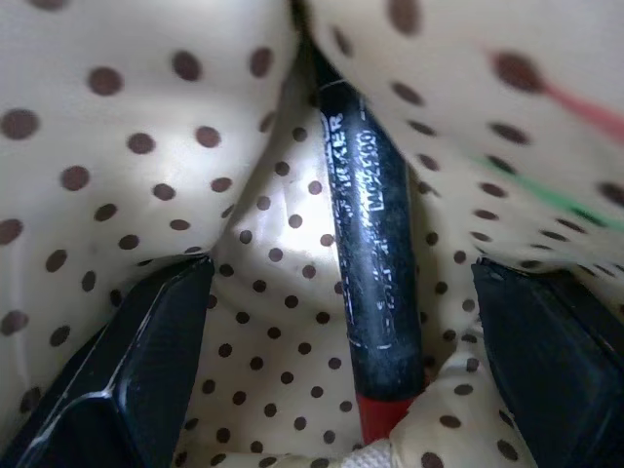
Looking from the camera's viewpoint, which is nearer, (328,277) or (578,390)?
(578,390)

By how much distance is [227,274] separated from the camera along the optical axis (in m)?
0.10

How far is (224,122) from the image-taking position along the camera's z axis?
67 millimetres

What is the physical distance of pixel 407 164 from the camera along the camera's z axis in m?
0.09

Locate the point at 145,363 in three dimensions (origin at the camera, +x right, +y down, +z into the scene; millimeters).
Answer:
(-27, 21, 63)

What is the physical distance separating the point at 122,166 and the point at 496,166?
0.205 feet

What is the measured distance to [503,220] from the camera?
0.227 feet

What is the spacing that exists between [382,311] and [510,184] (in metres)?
0.04

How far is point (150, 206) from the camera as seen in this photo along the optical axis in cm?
7.5

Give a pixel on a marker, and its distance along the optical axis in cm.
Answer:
(375, 273), 8.9 cm

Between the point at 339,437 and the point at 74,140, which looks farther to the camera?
the point at 339,437

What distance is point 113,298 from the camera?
0.242 ft

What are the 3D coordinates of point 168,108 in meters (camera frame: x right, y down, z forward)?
(-0.023, -0.021, 0.063)

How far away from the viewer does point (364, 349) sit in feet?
0.31

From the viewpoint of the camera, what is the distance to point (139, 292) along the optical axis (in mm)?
74

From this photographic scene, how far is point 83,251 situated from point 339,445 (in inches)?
3.44

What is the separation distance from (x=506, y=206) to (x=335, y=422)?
79 millimetres

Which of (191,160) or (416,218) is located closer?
(191,160)
